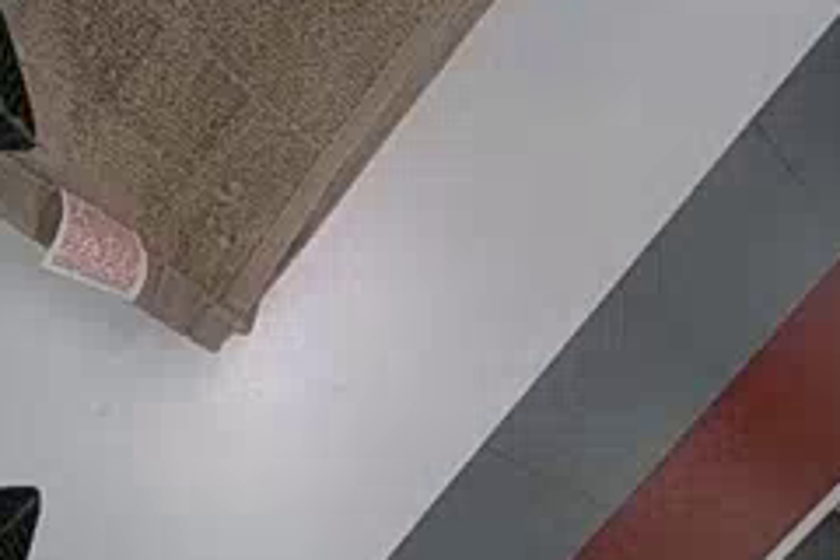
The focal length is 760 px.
Q: What gripper opening do I need for the small pale tag @ [99, 250]? Reply in plain English.
A: Maybe 19 millimetres.
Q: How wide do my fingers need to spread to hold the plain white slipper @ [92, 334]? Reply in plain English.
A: I can't tell, because I don't see any plain white slipper.
